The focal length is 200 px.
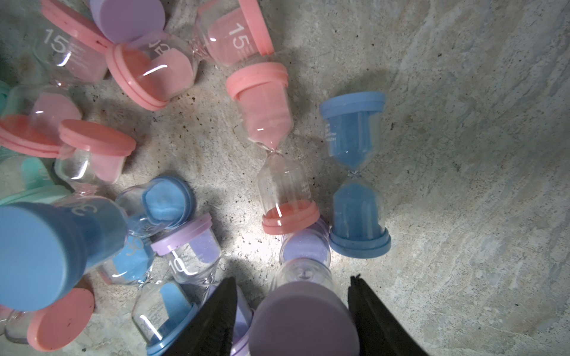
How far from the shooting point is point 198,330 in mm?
64

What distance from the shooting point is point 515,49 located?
15.3cm

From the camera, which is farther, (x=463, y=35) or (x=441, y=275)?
(x=441, y=275)

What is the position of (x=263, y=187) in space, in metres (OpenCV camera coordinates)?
(-0.020, 0.008, 0.153)

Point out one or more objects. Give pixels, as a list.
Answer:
- purple hourglass (304,317)

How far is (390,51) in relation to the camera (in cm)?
15.7

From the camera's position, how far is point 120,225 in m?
0.113

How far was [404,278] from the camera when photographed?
17.9 centimetres

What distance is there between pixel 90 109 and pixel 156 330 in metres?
0.182

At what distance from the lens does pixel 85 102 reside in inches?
6.75

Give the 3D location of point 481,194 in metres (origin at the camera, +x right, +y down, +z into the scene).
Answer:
(0.162, 0.015, 0.167)

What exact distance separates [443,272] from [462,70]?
158mm

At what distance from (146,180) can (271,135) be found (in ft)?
0.403

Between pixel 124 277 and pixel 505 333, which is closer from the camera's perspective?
pixel 124 277

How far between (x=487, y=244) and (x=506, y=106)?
10.7cm

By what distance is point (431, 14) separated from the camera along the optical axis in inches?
6.01

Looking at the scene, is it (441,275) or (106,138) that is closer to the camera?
(106,138)

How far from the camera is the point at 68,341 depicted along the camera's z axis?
0.173 metres
